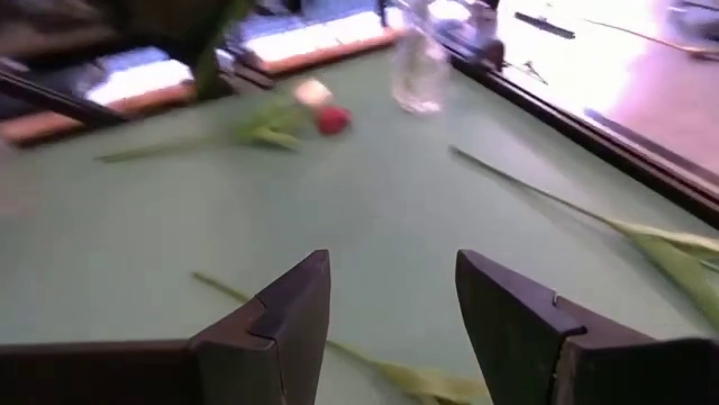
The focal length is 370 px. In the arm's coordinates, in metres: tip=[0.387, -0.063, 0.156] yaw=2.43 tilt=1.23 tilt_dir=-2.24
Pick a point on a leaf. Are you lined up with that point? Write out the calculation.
Leaf: at (435, 386)
Where the gripper would land if lowered vertically: below the picture
Gap right in the picture ≈ 0.013 m
Gap up in the picture ≈ 0.025 m
Picture right, in the arm's axes = (cos(yaw), sin(yaw)) = (cos(2.43), sin(2.43)) = (-0.757, 0.653)
Picture up, in the arm's axes = (-sin(yaw), cos(yaw)) = (-0.653, -0.757)
Move = gap right × picture right + gap up × picture up = 0.013 × (-0.757, 0.653) + 0.025 × (-0.653, -0.757) = (-0.026, -0.010) m
New position = tip + move = (0.387, -0.063) + (-0.026, -0.010) = (0.361, -0.073) m
Length of the move = √((-0.026)² + (-0.010)²) = 0.028 m
Lined up (within 0.02 m)? 0.028 ≥ 0.02, so no
